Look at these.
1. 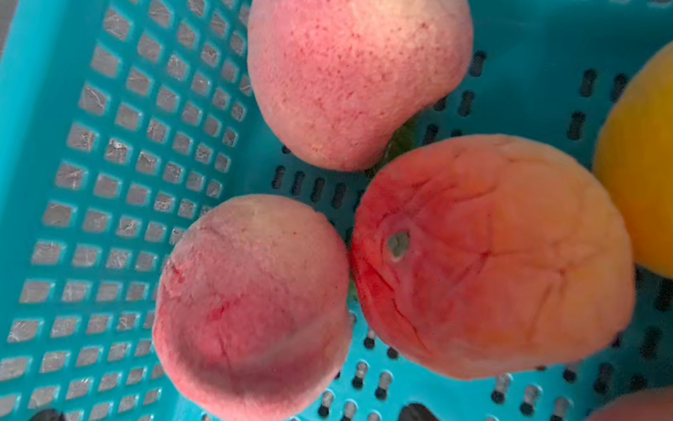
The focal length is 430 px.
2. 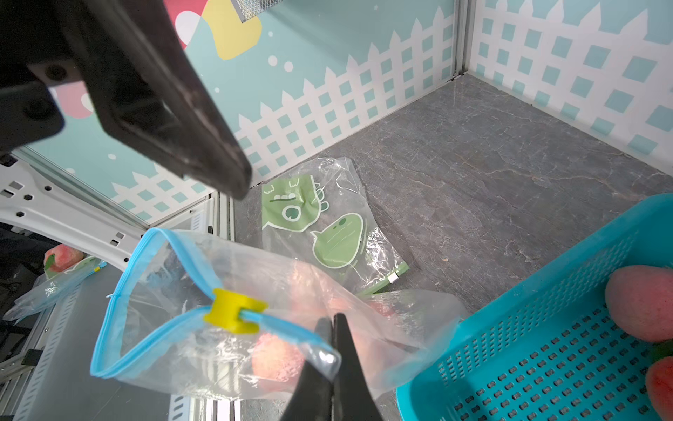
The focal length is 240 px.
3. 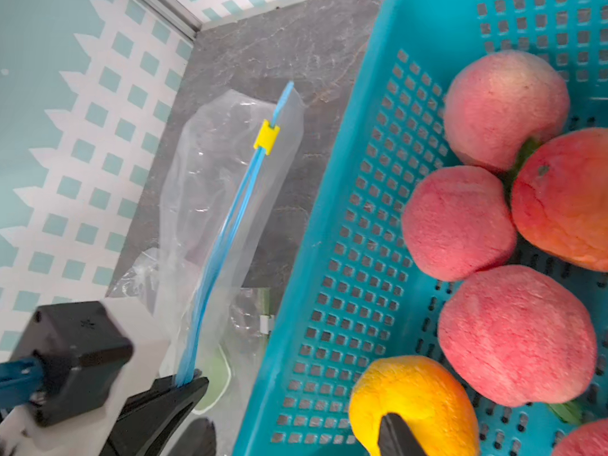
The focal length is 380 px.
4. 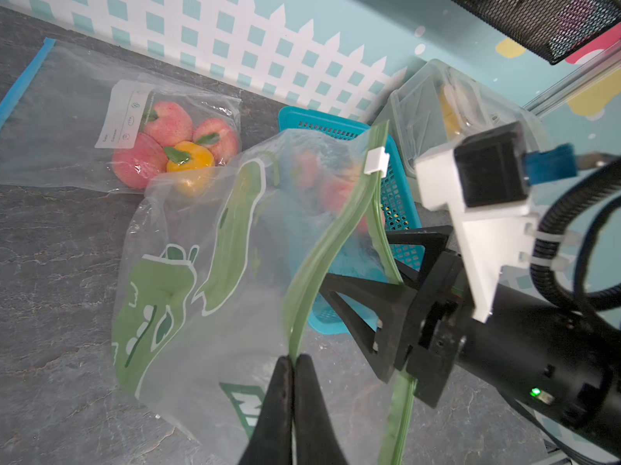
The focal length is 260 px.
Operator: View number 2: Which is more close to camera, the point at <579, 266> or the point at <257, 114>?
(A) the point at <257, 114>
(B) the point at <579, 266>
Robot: B
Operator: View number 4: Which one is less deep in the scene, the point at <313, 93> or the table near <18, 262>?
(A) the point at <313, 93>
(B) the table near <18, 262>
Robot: B
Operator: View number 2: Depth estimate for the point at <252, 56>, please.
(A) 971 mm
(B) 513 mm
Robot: B
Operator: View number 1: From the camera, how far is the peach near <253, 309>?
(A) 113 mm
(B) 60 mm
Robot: A
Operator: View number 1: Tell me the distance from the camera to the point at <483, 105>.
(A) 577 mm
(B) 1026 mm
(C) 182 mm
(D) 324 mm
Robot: C
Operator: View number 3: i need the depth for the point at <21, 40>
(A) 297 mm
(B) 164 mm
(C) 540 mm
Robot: C
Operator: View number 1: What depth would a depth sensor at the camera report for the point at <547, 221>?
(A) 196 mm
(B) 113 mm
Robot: B
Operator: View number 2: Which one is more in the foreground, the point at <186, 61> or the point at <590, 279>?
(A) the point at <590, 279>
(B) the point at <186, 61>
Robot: B
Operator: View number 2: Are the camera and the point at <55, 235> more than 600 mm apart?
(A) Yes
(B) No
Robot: B
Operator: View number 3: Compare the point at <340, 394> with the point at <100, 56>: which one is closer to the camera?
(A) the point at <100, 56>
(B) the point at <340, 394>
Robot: B
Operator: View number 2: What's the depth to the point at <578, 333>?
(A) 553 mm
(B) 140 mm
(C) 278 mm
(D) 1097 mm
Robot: C
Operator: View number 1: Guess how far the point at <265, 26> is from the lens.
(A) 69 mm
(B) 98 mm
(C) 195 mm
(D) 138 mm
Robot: D
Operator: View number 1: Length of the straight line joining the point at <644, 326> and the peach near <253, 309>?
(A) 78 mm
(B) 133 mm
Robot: B
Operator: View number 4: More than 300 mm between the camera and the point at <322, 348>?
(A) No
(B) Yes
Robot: B
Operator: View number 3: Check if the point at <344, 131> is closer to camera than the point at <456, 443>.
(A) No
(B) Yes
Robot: A
